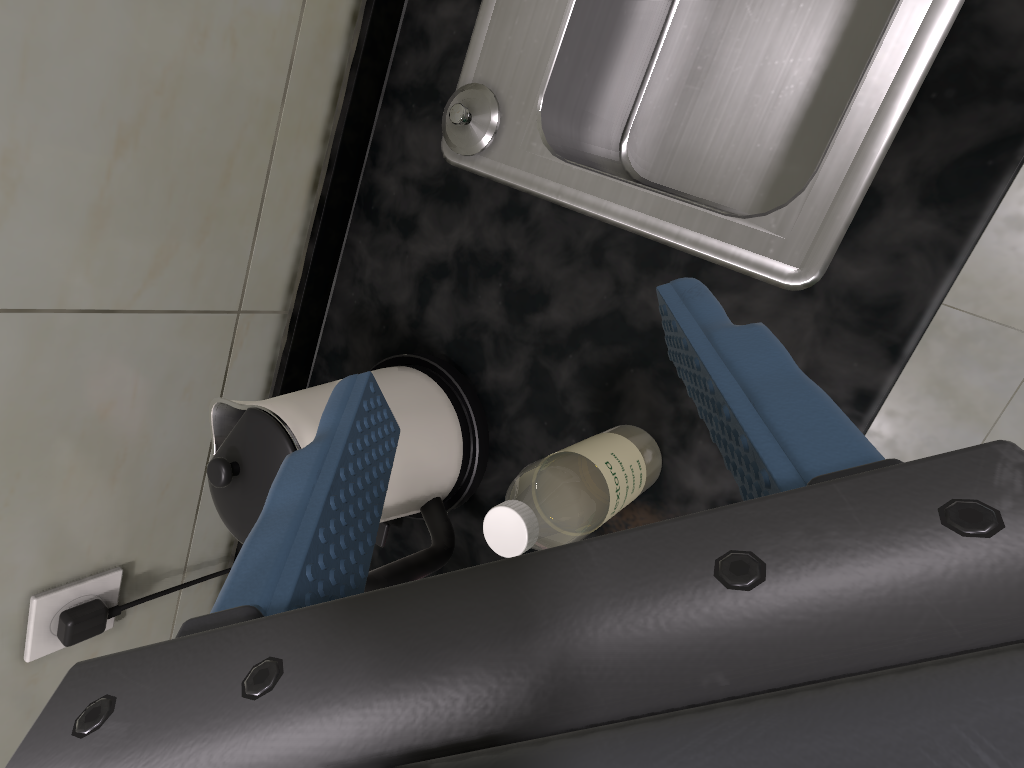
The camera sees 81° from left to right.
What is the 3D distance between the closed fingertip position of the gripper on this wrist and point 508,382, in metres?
0.451

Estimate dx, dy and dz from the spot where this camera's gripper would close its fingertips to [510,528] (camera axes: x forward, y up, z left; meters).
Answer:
(0.201, -0.091, 0.003)

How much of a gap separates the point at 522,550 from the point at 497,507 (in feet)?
0.095

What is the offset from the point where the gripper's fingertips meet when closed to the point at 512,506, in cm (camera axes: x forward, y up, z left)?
(20.3, -7.8, 0.2)

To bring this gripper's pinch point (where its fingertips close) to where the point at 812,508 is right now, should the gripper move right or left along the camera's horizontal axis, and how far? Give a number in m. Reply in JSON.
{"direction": "right", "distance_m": 0.028}

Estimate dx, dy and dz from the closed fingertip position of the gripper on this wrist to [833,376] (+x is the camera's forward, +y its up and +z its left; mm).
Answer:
(303, 0, -243)

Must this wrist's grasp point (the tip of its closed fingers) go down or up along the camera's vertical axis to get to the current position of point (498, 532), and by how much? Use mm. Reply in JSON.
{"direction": "down", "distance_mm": 95}

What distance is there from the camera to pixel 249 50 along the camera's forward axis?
53.0 centimetres

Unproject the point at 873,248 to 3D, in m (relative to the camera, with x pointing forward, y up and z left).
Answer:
(0.434, 0.098, -0.262)

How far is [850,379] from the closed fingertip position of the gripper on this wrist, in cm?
39.0

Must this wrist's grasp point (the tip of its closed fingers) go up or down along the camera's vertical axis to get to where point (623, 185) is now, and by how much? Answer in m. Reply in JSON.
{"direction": "up", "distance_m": 0.167}

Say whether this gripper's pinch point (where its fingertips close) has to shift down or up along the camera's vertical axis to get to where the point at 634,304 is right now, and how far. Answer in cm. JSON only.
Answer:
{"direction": "up", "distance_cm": 6.5}

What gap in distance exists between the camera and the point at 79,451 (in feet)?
1.861

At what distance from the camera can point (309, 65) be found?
58.2cm

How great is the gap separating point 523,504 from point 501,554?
0.106 feet

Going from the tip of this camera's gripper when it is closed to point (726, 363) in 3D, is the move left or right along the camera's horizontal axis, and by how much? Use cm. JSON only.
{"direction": "right", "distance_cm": 3.6}

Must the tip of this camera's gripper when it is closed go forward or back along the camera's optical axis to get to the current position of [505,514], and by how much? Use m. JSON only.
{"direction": "forward", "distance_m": 0.202}

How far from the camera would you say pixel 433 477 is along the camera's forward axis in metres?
0.573

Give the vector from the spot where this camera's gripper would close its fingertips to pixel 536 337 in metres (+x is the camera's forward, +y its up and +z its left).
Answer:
(0.430, 0.040, -0.022)

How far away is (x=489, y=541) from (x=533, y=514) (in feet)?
0.104
